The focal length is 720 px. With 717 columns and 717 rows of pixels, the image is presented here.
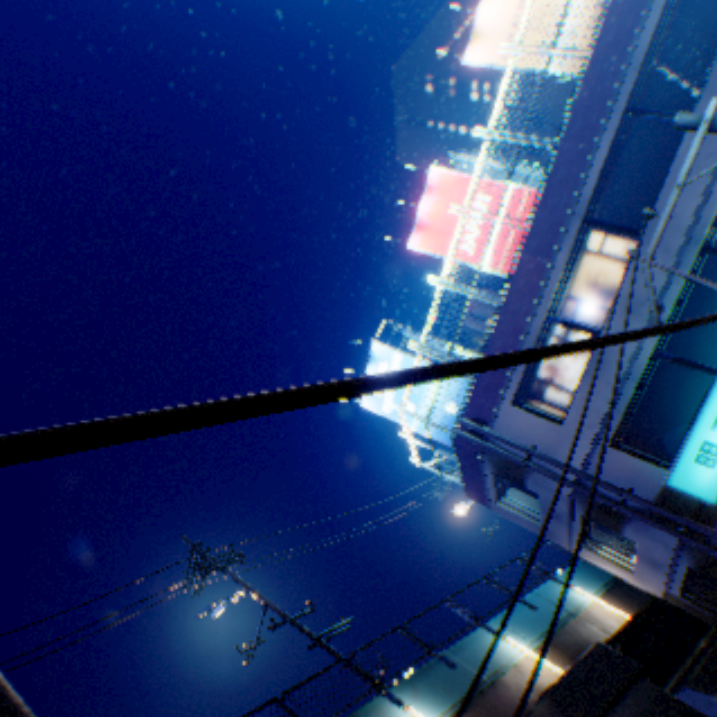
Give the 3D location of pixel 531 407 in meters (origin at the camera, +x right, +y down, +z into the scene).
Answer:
(5.05, 1.77, 23.31)

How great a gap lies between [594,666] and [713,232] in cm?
1140

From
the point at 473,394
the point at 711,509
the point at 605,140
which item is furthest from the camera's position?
the point at 473,394

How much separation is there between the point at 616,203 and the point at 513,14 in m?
7.09

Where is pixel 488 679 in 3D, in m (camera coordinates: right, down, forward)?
(3.32, 8.50, 18.55)

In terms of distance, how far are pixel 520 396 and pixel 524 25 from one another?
33.9 feet

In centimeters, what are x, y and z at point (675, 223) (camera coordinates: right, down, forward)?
(762, -306, 2048)

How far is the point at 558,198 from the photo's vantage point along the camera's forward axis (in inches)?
871

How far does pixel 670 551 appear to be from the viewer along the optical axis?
20813 mm

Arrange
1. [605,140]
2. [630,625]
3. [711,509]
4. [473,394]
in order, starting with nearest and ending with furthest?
1. [711,509]
2. [605,140]
3. [473,394]
4. [630,625]

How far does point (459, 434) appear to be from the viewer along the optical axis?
2357 centimetres

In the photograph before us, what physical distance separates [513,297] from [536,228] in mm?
1985

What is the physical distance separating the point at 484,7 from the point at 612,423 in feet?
44.1

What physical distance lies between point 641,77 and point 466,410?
32.0ft

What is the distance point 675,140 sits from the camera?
69.2 feet

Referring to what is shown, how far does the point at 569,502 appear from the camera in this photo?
22269 mm

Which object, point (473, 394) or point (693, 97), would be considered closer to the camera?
point (693, 97)

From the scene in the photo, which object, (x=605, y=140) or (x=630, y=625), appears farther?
(x=630, y=625)

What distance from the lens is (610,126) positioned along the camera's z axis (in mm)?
21325

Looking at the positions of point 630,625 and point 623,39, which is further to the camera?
point 630,625

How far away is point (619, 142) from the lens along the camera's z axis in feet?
71.5

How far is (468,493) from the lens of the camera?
87.1ft

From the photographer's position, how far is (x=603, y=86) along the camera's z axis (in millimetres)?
21443
